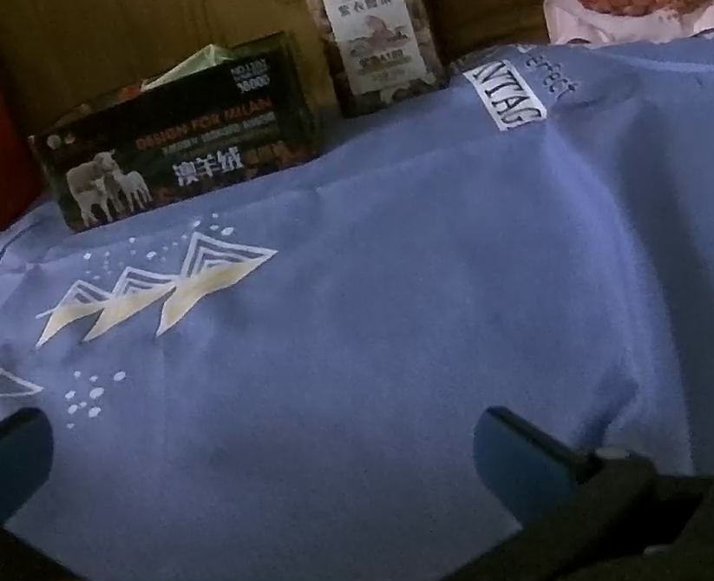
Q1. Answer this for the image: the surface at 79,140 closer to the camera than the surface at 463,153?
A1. Nope

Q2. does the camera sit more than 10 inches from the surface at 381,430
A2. Nope

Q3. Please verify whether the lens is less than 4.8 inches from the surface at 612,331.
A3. Nope

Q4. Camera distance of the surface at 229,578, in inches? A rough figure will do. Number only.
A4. 7

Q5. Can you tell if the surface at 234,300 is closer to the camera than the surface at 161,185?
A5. Yep

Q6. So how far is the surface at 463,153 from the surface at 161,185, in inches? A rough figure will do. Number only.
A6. 8

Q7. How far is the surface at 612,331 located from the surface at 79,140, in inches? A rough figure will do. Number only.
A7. 14

